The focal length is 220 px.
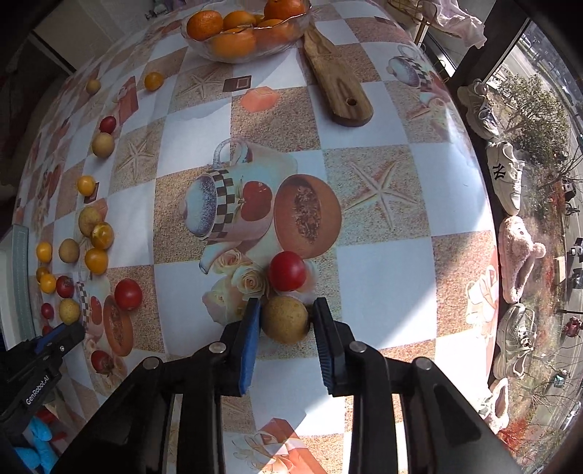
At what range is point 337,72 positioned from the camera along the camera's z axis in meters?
0.136

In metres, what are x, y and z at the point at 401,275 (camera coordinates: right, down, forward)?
(0.071, 0.016, 0.124)

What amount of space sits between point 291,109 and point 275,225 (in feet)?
0.303

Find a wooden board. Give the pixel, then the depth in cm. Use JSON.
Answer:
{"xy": [335, 84], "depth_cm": 13.5}

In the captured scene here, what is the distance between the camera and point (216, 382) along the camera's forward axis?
0.201ft

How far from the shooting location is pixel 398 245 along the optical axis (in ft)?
0.413

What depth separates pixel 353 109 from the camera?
0.432 ft

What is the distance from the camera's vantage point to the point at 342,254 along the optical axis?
5.15 inches

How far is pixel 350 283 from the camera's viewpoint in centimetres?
12.8

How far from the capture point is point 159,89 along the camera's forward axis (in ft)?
0.535

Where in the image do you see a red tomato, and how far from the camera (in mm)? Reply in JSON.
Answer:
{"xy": [287, 271], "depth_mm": 117}

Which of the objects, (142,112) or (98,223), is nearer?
(98,223)

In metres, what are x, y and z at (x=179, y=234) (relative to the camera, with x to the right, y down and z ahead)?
(-0.074, -0.010, 0.142)

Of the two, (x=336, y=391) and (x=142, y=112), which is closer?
(x=336, y=391)

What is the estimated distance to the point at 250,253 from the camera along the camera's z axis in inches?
5.38

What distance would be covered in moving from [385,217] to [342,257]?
3.8 centimetres

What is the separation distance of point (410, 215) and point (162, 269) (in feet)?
0.561

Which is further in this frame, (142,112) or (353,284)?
(142,112)

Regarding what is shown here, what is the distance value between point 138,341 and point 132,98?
0.254m
